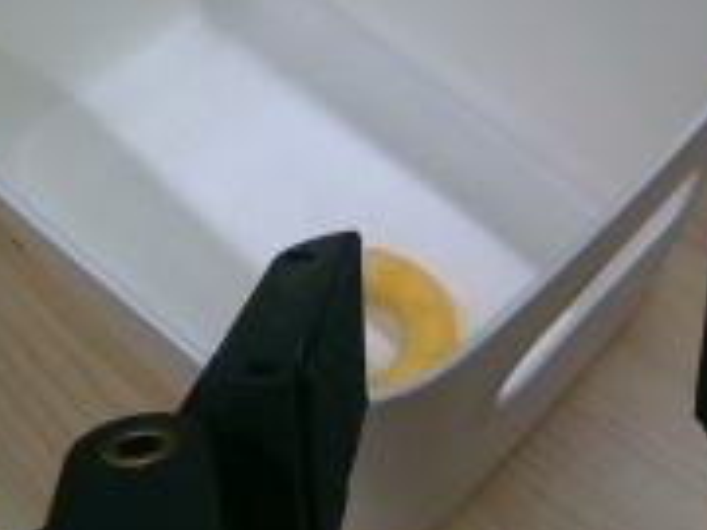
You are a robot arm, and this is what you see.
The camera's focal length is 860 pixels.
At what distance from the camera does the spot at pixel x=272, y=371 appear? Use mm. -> 77 millimeters
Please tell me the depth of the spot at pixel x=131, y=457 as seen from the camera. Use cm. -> 7.1 centimeters
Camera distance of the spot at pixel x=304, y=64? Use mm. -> 381 millimeters
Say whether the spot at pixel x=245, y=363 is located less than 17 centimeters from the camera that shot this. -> yes
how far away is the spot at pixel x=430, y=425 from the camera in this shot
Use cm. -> 17.0 centimeters
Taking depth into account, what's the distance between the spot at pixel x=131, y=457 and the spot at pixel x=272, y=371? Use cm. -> 1.4 centimeters
